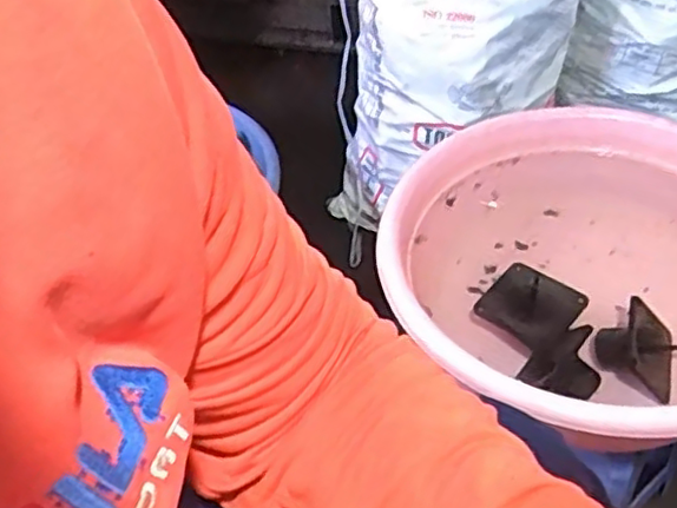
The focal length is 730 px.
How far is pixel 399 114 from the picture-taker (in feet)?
4.488

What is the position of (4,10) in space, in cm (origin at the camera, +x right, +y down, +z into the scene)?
(-8.2, -6.0, 18.0)

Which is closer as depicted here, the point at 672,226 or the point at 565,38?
the point at 672,226

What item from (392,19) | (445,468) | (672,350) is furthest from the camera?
(392,19)

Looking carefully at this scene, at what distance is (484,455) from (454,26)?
1.053m

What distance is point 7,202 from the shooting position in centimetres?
18.1

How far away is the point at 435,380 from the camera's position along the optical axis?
323 millimetres

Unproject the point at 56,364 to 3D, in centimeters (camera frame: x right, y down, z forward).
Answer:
(-7.9, 3.1, 20.5)

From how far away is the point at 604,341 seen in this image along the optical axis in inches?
28.62

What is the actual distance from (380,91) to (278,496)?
111.8cm

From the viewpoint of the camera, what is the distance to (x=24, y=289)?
0.190 metres

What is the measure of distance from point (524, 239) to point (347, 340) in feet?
1.840

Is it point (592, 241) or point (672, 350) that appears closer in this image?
point (672, 350)

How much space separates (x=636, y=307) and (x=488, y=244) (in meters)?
0.185

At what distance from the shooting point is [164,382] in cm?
24.6

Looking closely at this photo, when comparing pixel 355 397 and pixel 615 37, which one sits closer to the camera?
pixel 355 397

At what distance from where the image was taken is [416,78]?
4.213 ft

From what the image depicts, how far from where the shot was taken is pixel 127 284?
21.6 cm

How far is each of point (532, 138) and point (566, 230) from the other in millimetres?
121

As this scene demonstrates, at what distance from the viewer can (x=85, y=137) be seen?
0.640 feet

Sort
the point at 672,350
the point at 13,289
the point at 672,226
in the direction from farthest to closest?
1. the point at 672,226
2. the point at 672,350
3. the point at 13,289

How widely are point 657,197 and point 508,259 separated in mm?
188

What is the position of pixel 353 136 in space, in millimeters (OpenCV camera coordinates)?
(29, -234, 1452)
